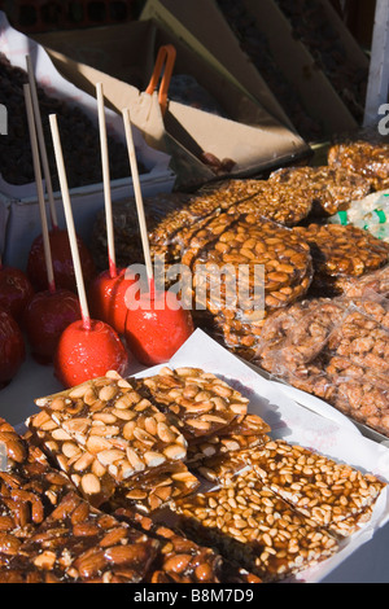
Query: Width across the red candy apple at pixel (157, 328), please.
Result: About 2.9 in
Query: What would you say the width of the wooden skewer stick at pixel (70, 223) is?
Result: About 0.2 in
Query: Determine the length of the candy apple on stick at pixel (49, 299).
Result: About 10.6 in
Query: The peanut brittle block at pixel (101, 476) is how far from the wooden skewer stick at pixel (70, 223)?
Result: About 9.1 in
